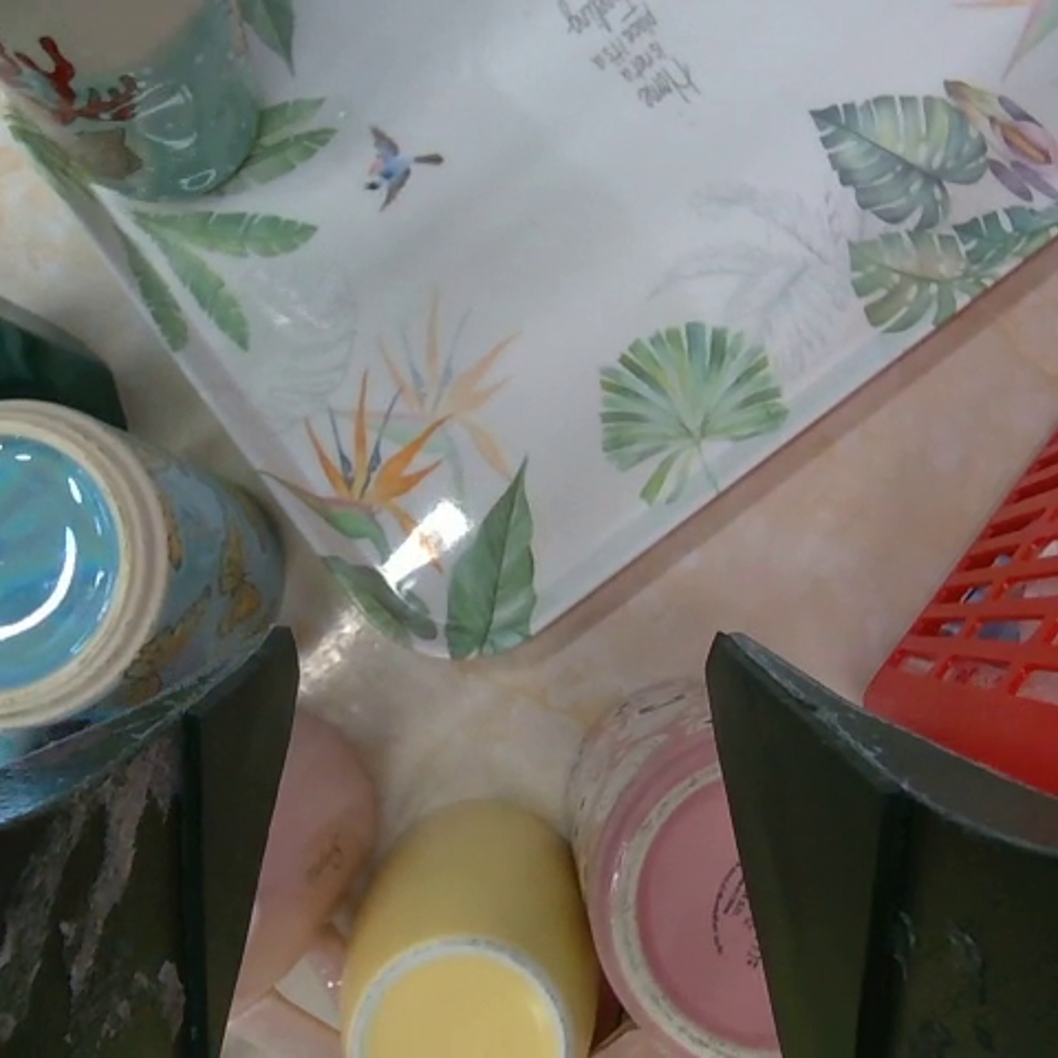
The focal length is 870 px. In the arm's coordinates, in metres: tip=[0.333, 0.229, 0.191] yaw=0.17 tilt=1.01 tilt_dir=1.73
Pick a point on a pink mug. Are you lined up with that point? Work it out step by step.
Pink mug: pixel (320, 838)
Where the gripper would land, going straight down: (500, 654)
Offset right in the image ≈ -0.052 m
Offset up in the image ≈ -0.053 m
Image right, in the arm's axes = (cos(yaw), sin(yaw)) = (cos(0.17), sin(0.17)) = (0.986, 0.169)
Image up, in the arm's axes = (-sin(yaw), cos(yaw)) = (-0.169, 0.986)
Move = offset right × image right + offset up × image up = -0.052 × (0.986, 0.169) + (-0.053) × (-0.169, 0.986) = (-0.042, -0.061) m
Target = tip + move = (0.333, 0.229) + (-0.042, -0.061) = (0.291, 0.168) m
Distance to move = √((-0.042)² + (-0.061)²) = 0.074 m
Lined up (within 0.02 m)? 0.074 ≥ 0.02, so no
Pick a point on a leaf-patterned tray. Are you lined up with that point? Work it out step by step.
Leaf-patterned tray: pixel (541, 263)
Where the gripper would land, going straight down: (500, 654)
Offset right in the image ≈ 0.015 m
Offset up in the image ≈ 0.148 m
Image right, in the arm's axes = (cos(yaw), sin(yaw)) = (cos(0.17), sin(0.17)) = (0.986, 0.169)
Image up, in the arm's axes = (-sin(yaw), cos(yaw)) = (-0.169, 0.986)
Move = offset right × image right + offset up × image up = 0.015 × (0.986, 0.169) + 0.148 × (-0.169, 0.986) = (-0.010, 0.148) m
Target = tip + move = (0.333, 0.229) + (-0.010, 0.148) = (0.323, 0.377) m
Distance to move = √((-0.010)² + 0.148²) = 0.148 m
Lined up (within 0.02 m)? 0.148 ≥ 0.02, so no
